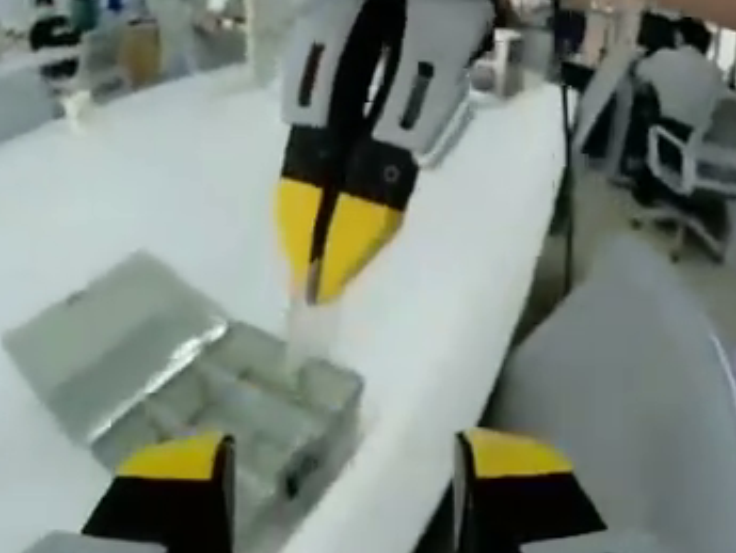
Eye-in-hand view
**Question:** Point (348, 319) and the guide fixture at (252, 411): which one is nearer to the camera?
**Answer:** the guide fixture at (252, 411)

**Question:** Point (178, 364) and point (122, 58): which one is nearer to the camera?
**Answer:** point (178, 364)

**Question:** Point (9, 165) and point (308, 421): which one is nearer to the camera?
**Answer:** point (308, 421)

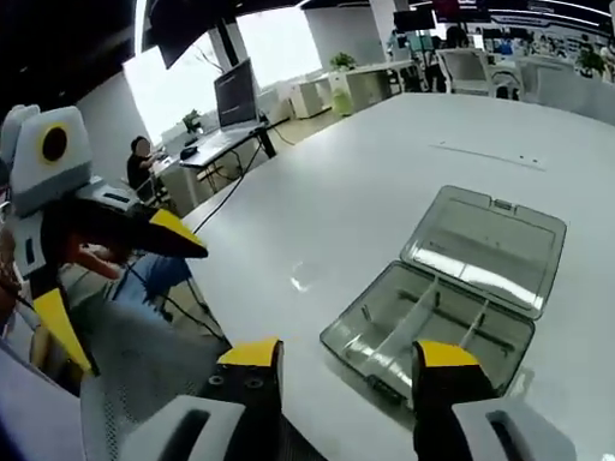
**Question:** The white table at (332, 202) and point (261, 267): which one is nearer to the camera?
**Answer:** point (261, 267)

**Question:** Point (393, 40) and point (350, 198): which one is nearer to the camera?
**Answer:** point (350, 198)

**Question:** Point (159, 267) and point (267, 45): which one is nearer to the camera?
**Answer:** point (159, 267)

